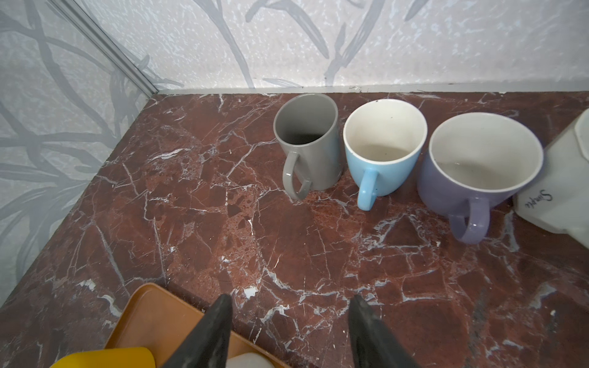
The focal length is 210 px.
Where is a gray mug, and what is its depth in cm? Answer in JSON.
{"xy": [305, 120], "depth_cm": 29.2}
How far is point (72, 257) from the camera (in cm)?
44.2
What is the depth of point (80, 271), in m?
0.417
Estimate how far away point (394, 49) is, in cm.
35.4
